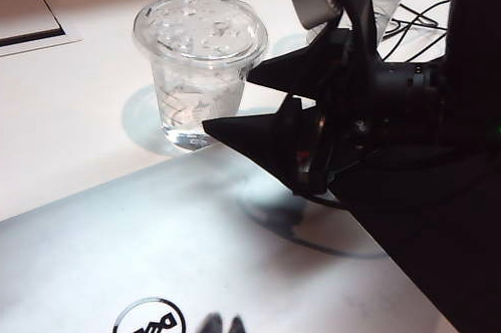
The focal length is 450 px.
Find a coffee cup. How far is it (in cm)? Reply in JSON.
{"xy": [199, 70], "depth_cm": 30.8}
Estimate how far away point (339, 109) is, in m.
0.294
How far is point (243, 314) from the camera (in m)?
0.275
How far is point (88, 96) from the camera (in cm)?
41.5
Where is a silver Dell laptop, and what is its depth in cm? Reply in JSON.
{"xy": [91, 290], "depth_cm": 27.2}
